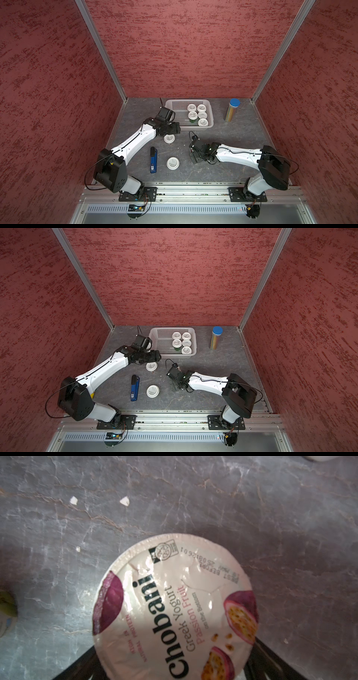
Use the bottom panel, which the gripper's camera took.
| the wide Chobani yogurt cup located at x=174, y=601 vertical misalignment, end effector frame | 0.041 m up |
